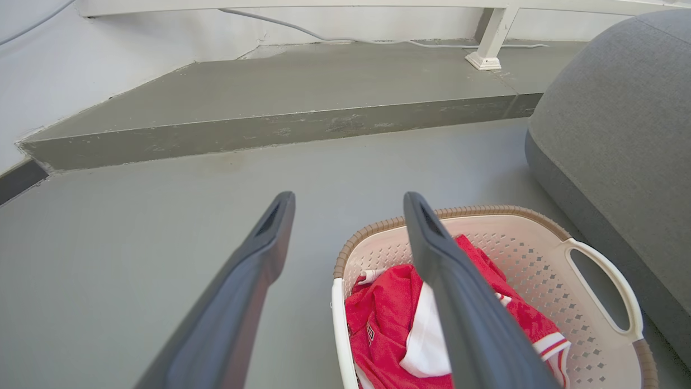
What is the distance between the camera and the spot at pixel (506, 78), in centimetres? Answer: 68.9 centimetres.
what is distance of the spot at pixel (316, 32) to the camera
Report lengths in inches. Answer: 28.6 inches.
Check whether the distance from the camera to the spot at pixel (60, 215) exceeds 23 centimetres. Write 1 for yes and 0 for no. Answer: 1
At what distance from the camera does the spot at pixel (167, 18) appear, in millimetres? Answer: 529 millimetres.
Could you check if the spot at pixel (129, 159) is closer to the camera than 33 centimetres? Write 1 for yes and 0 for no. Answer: 0
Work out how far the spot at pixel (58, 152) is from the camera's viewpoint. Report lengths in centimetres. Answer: 45.6 centimetres.
